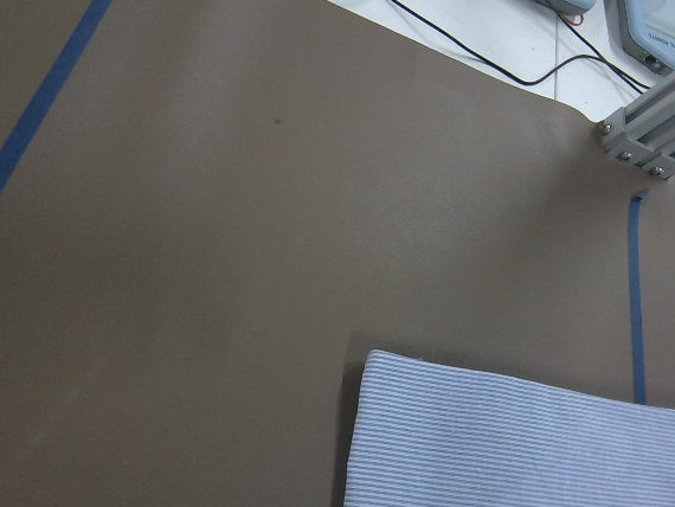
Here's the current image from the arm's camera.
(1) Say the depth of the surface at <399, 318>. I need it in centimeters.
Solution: 31.9 centimetres
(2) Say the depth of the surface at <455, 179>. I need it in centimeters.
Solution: 37.2 centimetres
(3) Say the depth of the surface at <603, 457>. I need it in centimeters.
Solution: 32.9 centimetres
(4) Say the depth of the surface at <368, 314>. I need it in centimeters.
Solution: 31.3 centimetres
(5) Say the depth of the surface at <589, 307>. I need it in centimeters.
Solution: 37.0 centimetres
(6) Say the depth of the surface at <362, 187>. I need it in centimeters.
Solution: 34.4 centimetres
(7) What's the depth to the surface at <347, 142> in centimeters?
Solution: 35.2 centimetres
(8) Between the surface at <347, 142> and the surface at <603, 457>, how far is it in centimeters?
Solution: 24.9 centimetres
